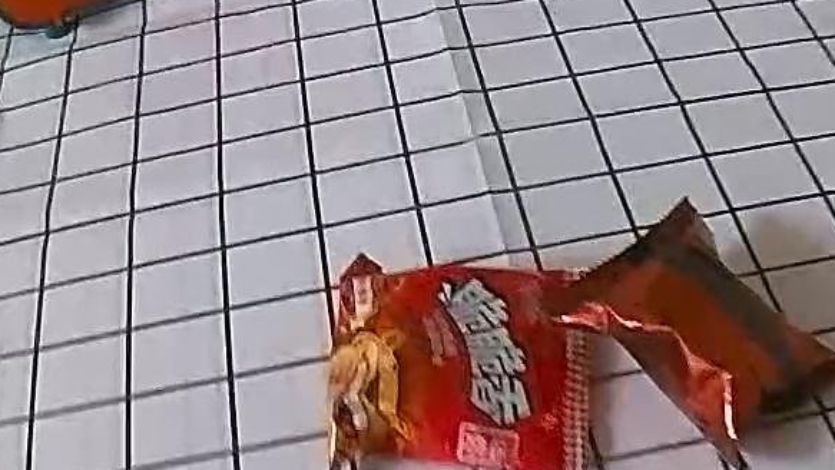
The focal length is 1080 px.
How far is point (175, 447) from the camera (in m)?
0.43
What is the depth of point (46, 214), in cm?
51.7
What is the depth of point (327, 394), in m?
0.42
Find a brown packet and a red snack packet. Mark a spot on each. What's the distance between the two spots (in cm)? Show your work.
Brown packet: pixel (718, 348), depth ≈ 39.9 cm
Red snack packet: pixel (447, 361), depth ≈ 41.1 cm
Gap across the image ≈ 10.2 cm
Depth gap = 41.1 − 39.9 = 1.2 cm
Total distance = √(gap across the image² + depth gap²) = √(10.2² + 1.2²) = 10.3 cm
